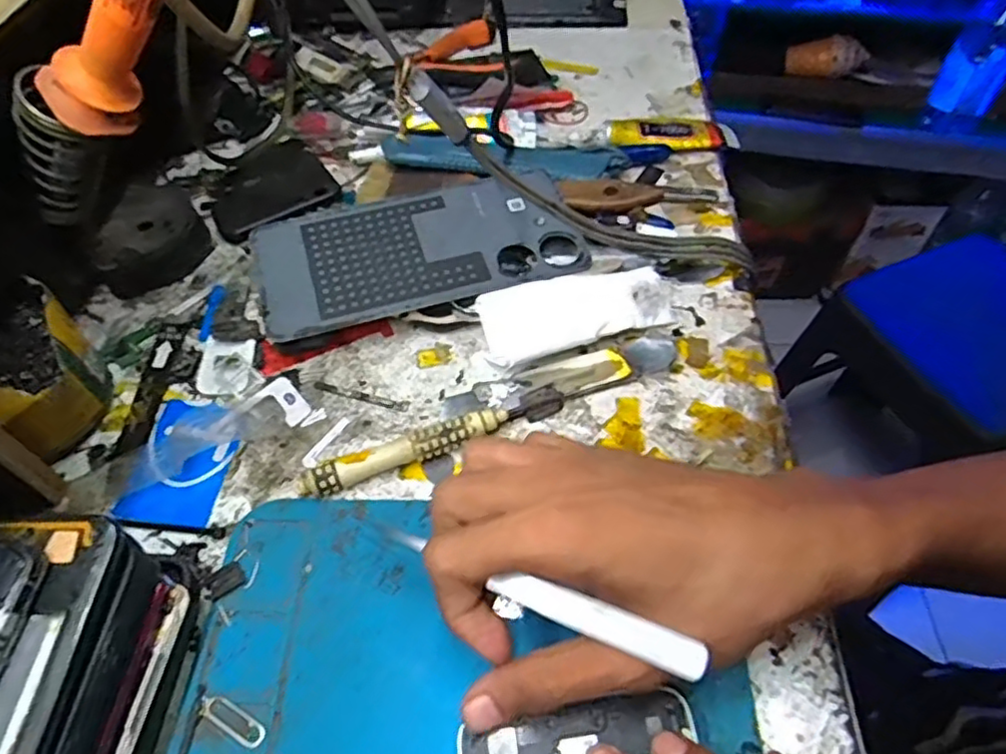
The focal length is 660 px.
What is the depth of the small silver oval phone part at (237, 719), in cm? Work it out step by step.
Edge pixels: (201, 699), (263, 742)
Real size parallel to the image plane ≈ 2.6 cm
Size in the image = √((263 - 201)² + (742 - 699)²) = 75 px
Distance from the camera = focal length × real size / size in the image = 660 × 2.6 / 75 = 22.9 cm
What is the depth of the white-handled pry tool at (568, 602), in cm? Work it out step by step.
Edge pixels: (387, 529), (709, 668)
Real size parallel to the image plane ≈ 12.2 cm
Size in the image = √((709 - 387)² + (668 - 529)²) = 351 px
Distance from the camera = focal length × real size / size in the image = 660 × 12.2 / 351 = 22.9 cm
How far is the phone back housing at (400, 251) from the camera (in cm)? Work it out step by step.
Edge pixels: (259, 305), (574, 230)
Real size parallel to the image plane ≈ 16.9 cm
Size in the image = √((574 - 259)² + (305 - 230)²) = 324 px
Distance from the camera = focal length × real size / size in the image = 660 × 16.9 / 324 = 34.4 cm
